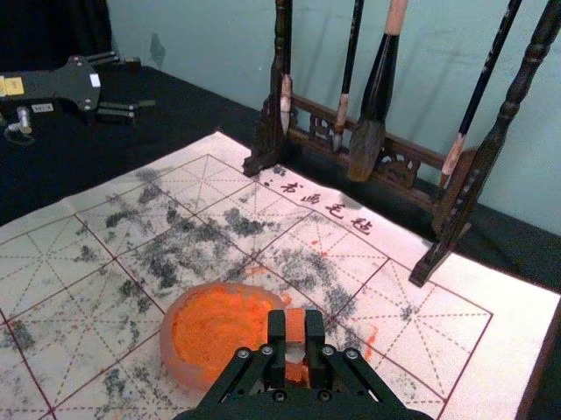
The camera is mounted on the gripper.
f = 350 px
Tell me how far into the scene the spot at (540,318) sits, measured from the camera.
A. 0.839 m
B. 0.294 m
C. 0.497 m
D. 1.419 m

B.

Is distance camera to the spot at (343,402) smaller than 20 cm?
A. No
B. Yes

B.

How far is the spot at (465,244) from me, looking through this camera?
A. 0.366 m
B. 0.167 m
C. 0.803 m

A.

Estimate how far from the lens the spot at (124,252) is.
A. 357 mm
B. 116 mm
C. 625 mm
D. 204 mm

A.

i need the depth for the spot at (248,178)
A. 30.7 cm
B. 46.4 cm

B.

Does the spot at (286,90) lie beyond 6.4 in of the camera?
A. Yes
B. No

A.

